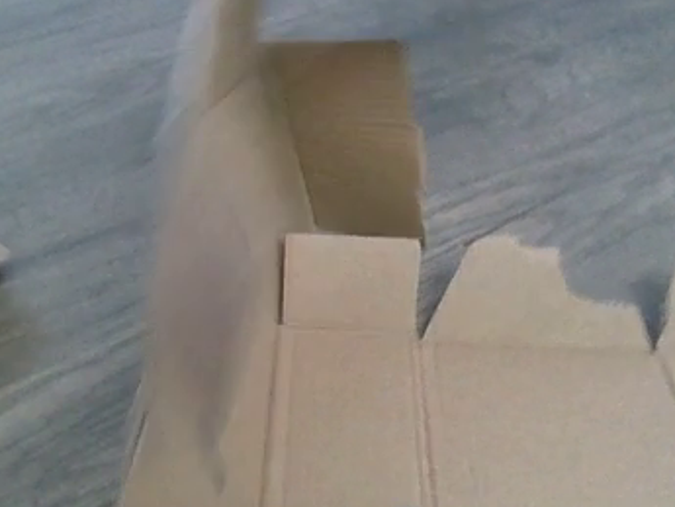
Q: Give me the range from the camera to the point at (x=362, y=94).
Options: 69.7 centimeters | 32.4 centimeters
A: 32.4 centimeters
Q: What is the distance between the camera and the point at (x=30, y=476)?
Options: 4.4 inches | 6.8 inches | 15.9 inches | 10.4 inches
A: 10.4 inches
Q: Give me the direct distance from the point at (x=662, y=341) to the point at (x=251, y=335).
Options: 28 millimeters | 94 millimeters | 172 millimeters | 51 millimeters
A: 172 millimeters
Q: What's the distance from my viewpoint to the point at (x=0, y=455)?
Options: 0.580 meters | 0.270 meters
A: 0.270 meters
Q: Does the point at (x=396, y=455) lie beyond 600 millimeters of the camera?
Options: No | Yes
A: No
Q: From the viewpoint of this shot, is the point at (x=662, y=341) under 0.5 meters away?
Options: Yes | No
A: Yes
